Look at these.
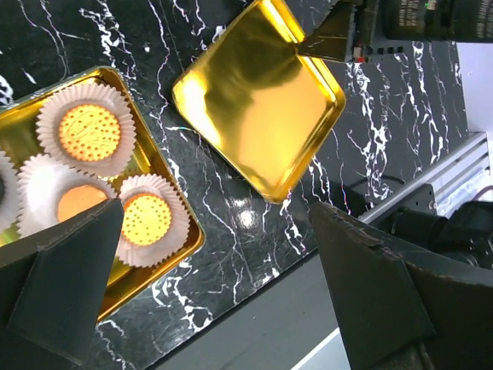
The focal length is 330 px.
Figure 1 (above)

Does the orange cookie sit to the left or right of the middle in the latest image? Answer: left
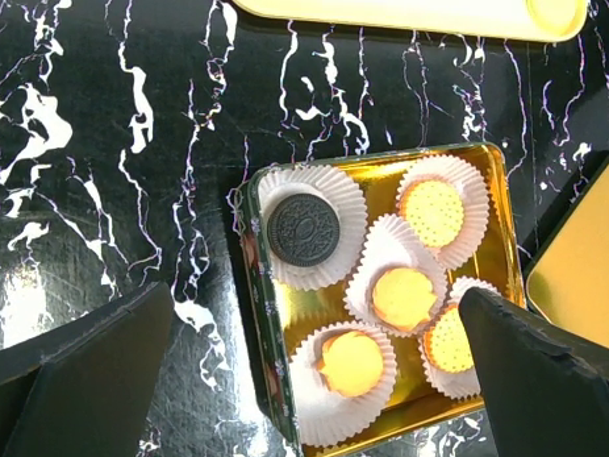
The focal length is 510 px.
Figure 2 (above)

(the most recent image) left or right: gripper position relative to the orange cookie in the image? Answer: left
